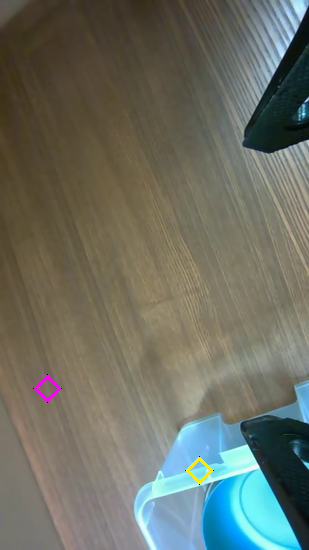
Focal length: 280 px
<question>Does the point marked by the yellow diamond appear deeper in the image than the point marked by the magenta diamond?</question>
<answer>no</answer>
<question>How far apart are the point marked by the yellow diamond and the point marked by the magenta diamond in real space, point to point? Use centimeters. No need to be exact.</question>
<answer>approximately 29 centimeters</answer>
